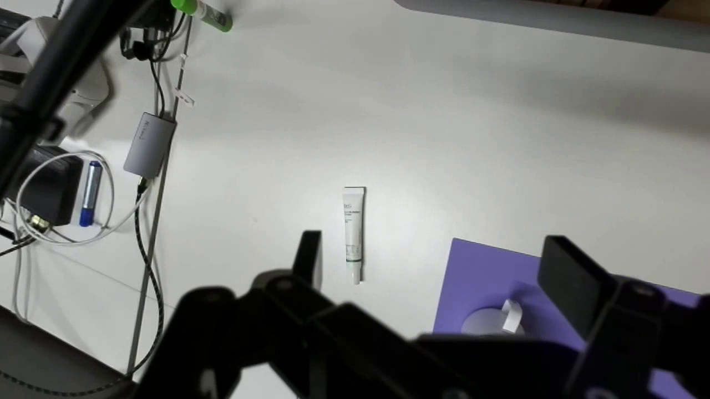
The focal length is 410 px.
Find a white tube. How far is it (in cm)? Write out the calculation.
Position in the image: (354, 228)
Edges: (354, 187), (354, 284)
Size in the image = 284 - 187 = 97 px
Actual size ≈ 14.3 cm
Distance from the camera = focal length · actual size / size in the image = 410 · 14.3 / 97 = 60.4 cm
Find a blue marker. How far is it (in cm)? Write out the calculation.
Position in the image: (91, 194)
Edges: (85, 226), (96, 161)
Size in the image = √((96 - 85)² + (226 - 161)²) = 66 px
Actual size ≈ 12.5 cm
Distance from the camera = focal length · actual size / size in the image = 410 · 12.5 / 66 = 77.7 cm
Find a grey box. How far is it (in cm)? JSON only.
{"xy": [150, 144], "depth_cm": 68.5}
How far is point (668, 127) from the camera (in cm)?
47.5
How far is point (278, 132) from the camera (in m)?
0.636
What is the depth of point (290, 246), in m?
0.644
